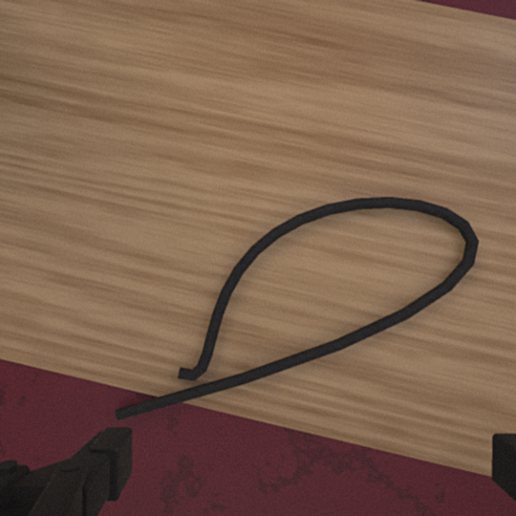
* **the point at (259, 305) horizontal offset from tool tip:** Left by 0.5 inches
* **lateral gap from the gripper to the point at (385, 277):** Right by 2.3 inches
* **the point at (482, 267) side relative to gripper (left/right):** Right
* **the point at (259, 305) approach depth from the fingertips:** 4.5 inches
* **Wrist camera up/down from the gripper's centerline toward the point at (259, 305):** Up
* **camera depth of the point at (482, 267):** 9.3 inches
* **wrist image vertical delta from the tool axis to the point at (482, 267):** Up by 2.1 inches
